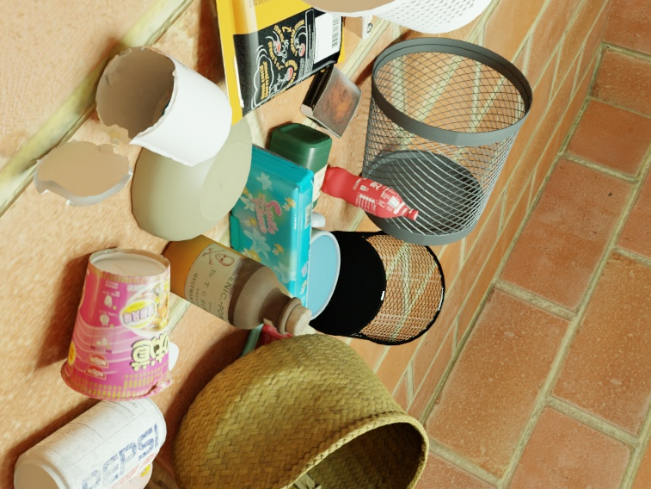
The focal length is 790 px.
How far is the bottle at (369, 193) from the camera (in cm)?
106.4
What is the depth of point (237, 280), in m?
0.758
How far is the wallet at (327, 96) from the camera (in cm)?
99.8
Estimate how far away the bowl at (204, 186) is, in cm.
75.4
